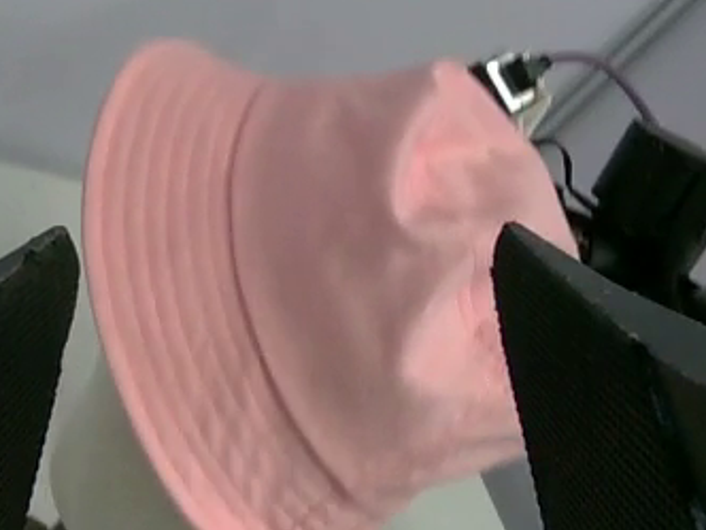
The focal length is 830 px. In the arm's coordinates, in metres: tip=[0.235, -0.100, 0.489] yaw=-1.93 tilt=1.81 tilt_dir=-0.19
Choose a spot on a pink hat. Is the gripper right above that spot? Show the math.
Pink hat: pixel (288, 235)
Going straight down, the gripper lands: below the image
Error right in the image ≈ 0.056 m
Error up in the image ≈ 0.116 m
Image right, in the arm's axes = (cos(yaw), sin(yaw)) = (cos(-1.93), sin(-1.93)) = (-0.352, -0.936)
Image up, in the arm's axes = (-sin(yaw), cos(yaw)) = (0.936, -0.352)
Move = error right × image right + error up × image up = 0.056 × (-0.352, -0.936) + 0.116 × (0.936, -0.352) = (0.089, -0.093) m
Goal = tip + move = (0.235, -0.100) + (0.089, -0.093) = (0.324, -0.193) m
Distance to move = √(0.089² + (-0.093)²) = 0.129 m
Lined up (within 0.02 m)? 0.129 ≥ 0.02, so no
